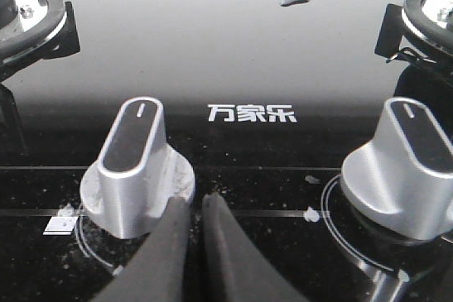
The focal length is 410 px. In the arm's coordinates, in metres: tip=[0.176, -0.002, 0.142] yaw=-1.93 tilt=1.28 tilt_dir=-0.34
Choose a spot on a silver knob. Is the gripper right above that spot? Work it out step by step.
Silver knob: at (136, 164)
Spot straight below the gripper: (196, 289)
Gap right in the image: about -0.018 m
Gap up in the image: about 0.019 m
Image right, in the arm's axes = (cos(yaw), sin(yaw)) = (cos(-1.93), sin(-1.93)) = (-0.352, -0.936)
Image up, in the arm's axes = (-sin(yaw), cos(yaw)) = (0.936, -0.352)
Move = gap right * image right + gap up * image up = -0.018 * (-0.352, -0.936) + 0.019 * (0.936, -0.352) = (0.024, 0.010) m
Target = tip + move = (0.176, -0.002) + (0.024, 0.010) = (0.200, 0.008) m
Distance to move = sqrt(0.024^2 + 0.010^2) = 0.026 m
Lined up (within 0.02 m)? 0.026 >= 0.02, so no
